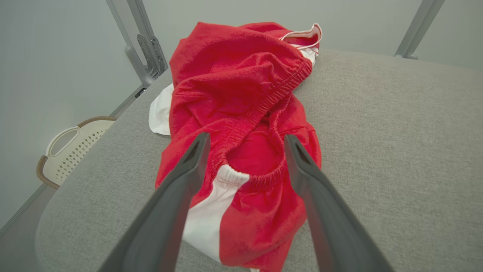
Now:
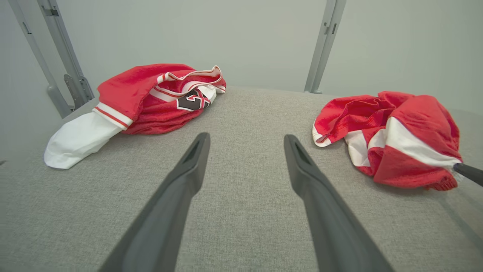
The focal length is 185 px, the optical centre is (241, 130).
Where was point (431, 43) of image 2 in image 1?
out of view
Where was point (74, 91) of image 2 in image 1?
[146, 51]
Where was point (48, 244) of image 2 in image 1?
hidden
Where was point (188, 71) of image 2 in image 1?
[283, 32]
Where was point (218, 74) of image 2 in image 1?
[314, 35]
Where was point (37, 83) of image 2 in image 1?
[117, 44]
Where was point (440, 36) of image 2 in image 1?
out of view
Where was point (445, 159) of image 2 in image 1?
out of view
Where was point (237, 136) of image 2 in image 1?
[348, 116]
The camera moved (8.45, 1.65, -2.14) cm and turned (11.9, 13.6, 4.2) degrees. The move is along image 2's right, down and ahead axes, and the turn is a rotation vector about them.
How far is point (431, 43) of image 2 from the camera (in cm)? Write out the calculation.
Same point in image 1: out of view, so can't triangulate
Depth ≈ 64.5 cm
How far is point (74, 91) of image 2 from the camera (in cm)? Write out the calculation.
Same point in image 1: (146, 51)
Lens distortion: too large to triangulate
Depth ≈ 75.2 cm
